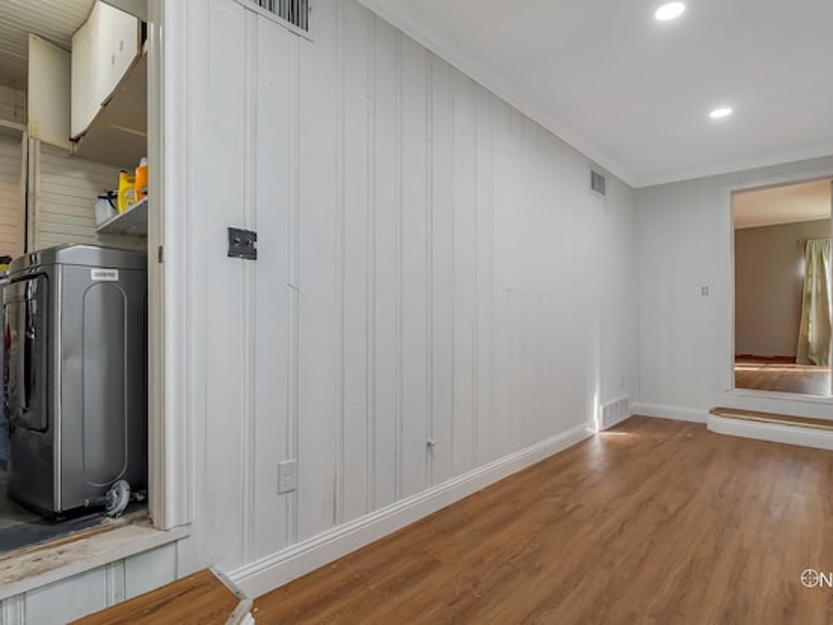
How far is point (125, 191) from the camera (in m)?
2.357
